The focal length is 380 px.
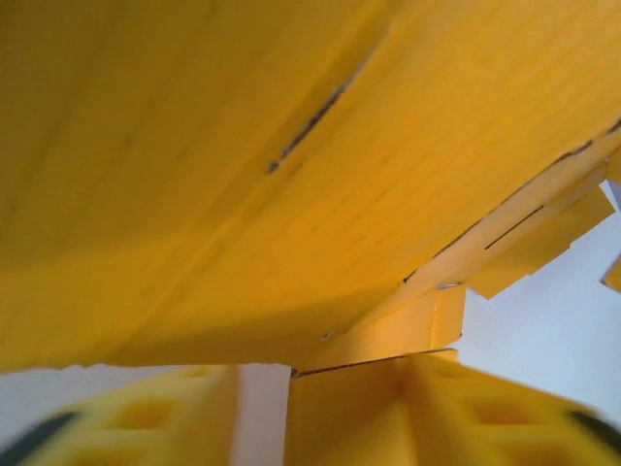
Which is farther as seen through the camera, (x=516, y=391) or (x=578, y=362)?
(x=578, y=362)

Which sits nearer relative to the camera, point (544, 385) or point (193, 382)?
point (193, 382)

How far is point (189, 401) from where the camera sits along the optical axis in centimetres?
6.9

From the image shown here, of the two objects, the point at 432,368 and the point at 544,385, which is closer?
the point at 432,368

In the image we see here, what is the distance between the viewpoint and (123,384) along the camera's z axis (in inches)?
5.17

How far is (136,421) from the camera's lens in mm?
72

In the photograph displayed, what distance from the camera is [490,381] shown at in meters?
0.074

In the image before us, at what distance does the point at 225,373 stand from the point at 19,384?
7.8cm

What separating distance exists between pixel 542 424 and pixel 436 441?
0.019 metres

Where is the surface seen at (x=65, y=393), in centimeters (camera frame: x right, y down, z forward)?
(-7.8, 5.2, 12.1)

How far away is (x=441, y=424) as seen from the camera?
67 millimetres

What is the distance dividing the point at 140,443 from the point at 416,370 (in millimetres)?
55

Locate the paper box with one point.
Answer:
(291, 145)

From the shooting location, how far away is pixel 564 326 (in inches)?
12.77

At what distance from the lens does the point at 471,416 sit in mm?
65

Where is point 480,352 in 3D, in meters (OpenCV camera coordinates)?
(0.111, 0.076, 0.241)

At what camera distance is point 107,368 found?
130mm

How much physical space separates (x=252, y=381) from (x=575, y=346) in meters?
0.311
